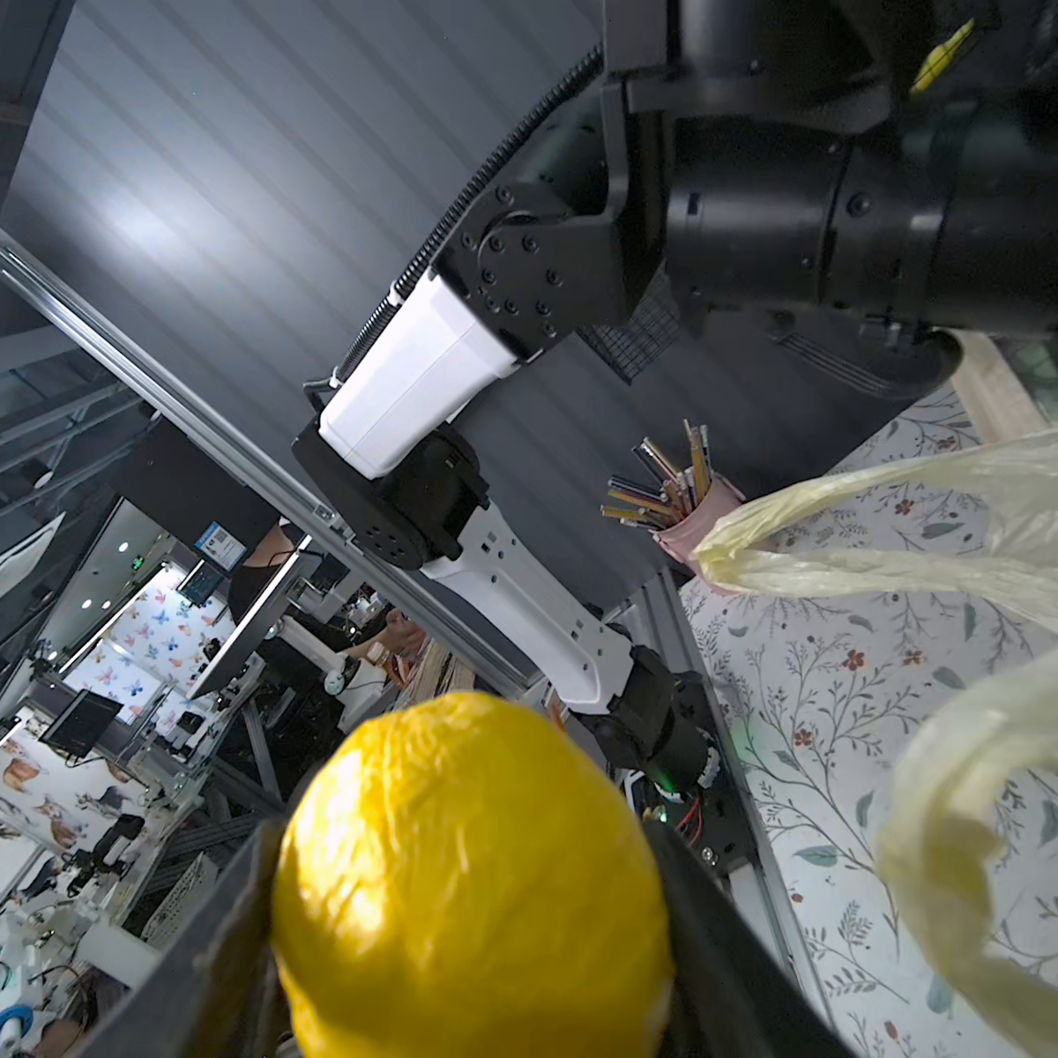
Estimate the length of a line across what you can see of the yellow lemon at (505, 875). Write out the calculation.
Physical size ≈ 4.8 cm
Opposite edges: (277, 875), (657, 875)
Apparent size = 657 - 277 = 380 px
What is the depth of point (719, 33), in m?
0.147
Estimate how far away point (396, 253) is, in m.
0.697
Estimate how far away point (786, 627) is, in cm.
59.2
